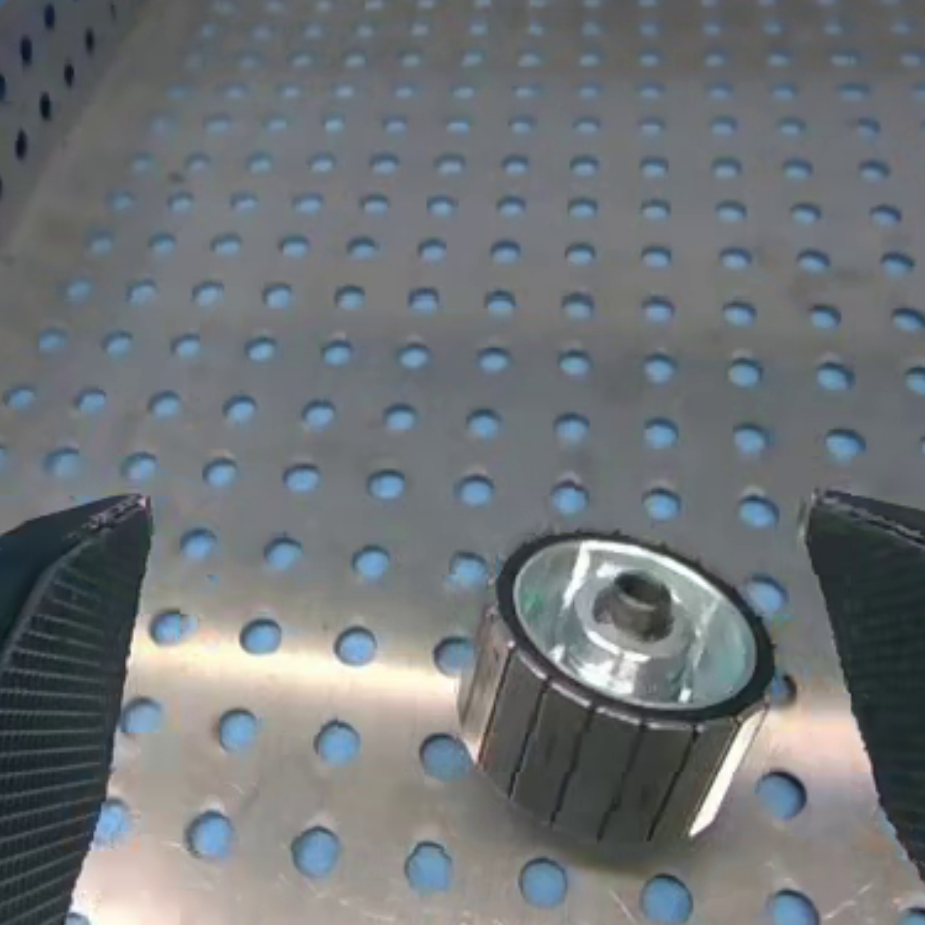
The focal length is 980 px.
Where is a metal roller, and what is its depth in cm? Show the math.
Position in the image: (615, 686)
Opposite edges: (558, 827), (668, 552)
Size in the image = sqrt((668 - 558)^2 + (827 - 552)^2) = 296 px
Real size ≈ 5.0 cm
Depth = focal length * real size / size in the image = 980 * 5.0 / 296 = 16.6 cm
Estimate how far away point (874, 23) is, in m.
0.313
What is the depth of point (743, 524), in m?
0.203
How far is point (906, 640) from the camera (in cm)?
8.5
